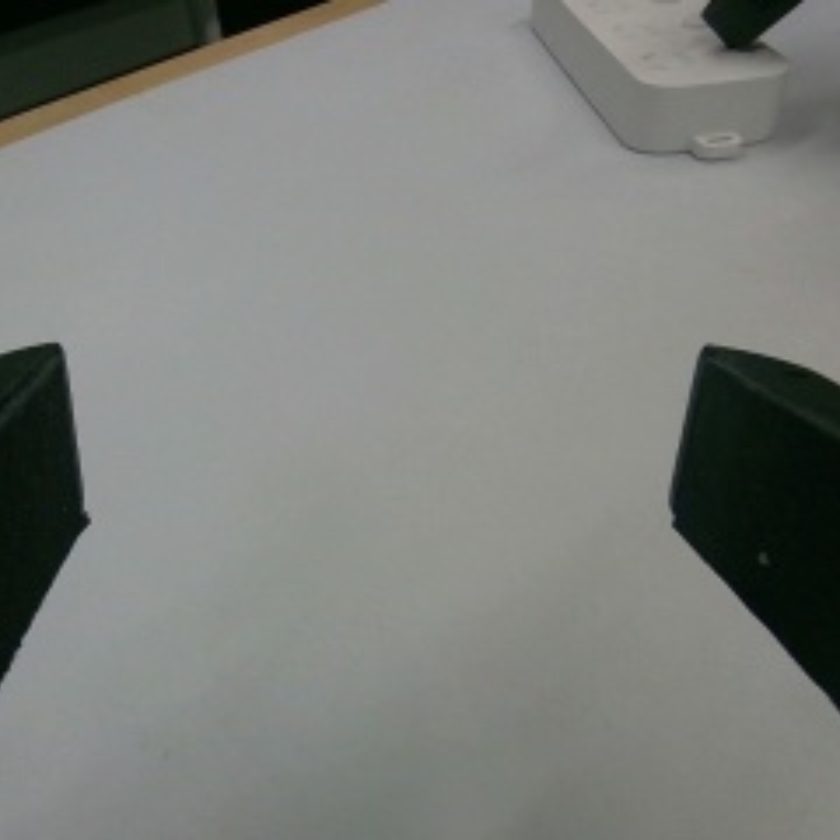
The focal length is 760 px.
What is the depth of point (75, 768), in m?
0.171
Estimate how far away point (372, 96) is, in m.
0.439
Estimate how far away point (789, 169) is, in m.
0.326
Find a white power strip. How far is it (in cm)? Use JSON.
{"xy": [680, 92], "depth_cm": 32.6}
